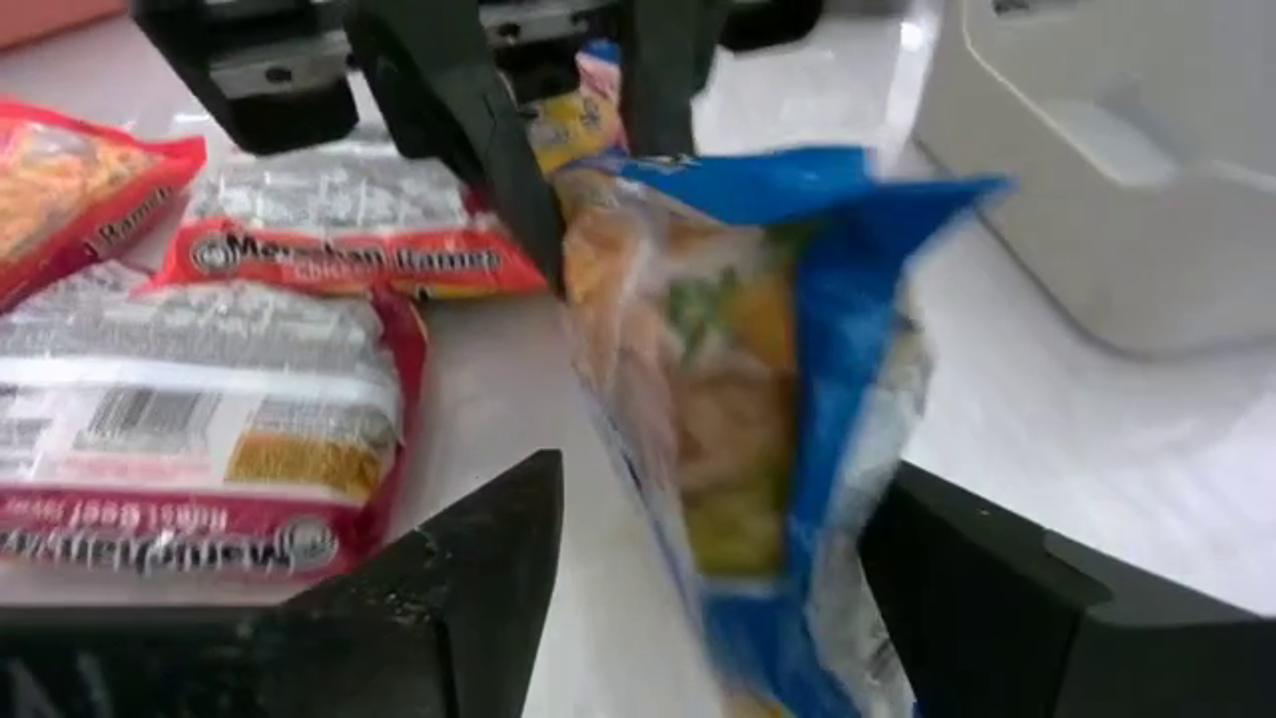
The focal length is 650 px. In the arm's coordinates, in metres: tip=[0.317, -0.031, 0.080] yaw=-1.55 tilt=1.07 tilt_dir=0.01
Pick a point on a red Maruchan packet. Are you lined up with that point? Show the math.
Red Maruchan packet: pixel (90, 180)
Spot straight below the gripper: (703, 472)
Error right in the picture ≈ -0.226 m
Error up in the picture ≈ 0.160 m
Picture right, in the arm's axes = (cos(yaw), sin(yaw)) = (cos(-1.55), sin(-1.55)) = (0.021, -1.000)
Picture up, in the arm's axes = (-sin(yaw), cos(yaw)) = (1.000, 0.021)
Move = error right × picture right + error up × picture up = -0.226 × (0.021, -1.000) + 0.160 × (1.000, 0.021) = (0.155, 0.229) m
New position = tip + move = (0.317, -0.031) + (0.155, 0.229) = (0.472, 0.198) m
Length of the move = √(0.155² + 0.229²) = 0.277 m
Lined up (within 0.02 m)? 0.277 ≥ 0.02, so no
